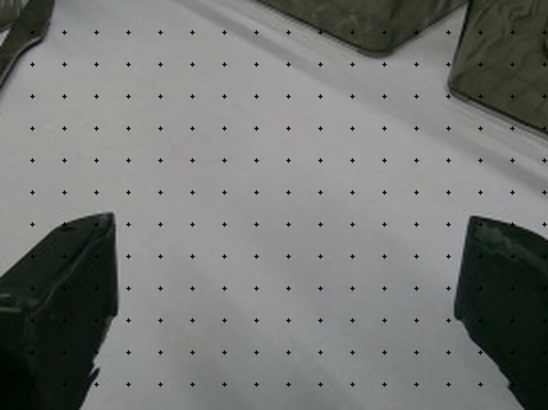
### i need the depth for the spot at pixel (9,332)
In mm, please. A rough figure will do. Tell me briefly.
Looks like 61mm.

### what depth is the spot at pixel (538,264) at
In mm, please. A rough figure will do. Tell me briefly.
Maybe 81mm.

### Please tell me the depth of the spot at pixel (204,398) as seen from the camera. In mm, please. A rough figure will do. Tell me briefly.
About 132mm from the camera.

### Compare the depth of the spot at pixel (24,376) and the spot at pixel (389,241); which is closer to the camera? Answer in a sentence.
The spot at pixel (24,376) is closer to the camera.

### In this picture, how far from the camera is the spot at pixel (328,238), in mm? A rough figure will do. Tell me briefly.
167mm from the camera.

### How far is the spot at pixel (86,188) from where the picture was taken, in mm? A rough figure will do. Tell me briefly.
About 189mm from the camera.

